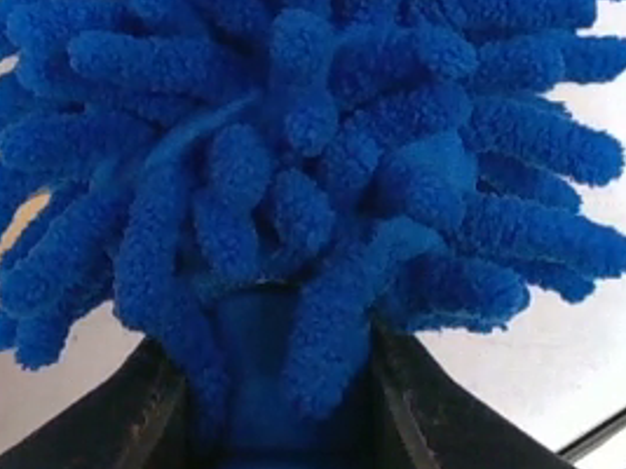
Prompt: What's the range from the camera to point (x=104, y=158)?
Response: 122 mm

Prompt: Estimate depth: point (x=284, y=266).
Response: 115 mm

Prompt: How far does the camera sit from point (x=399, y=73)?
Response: 115 mm

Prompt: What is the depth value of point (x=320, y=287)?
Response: 116 mm

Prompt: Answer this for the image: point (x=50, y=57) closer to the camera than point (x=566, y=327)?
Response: yes

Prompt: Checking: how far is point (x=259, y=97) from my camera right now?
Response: 118 mm

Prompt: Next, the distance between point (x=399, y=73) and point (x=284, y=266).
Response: 28 mm

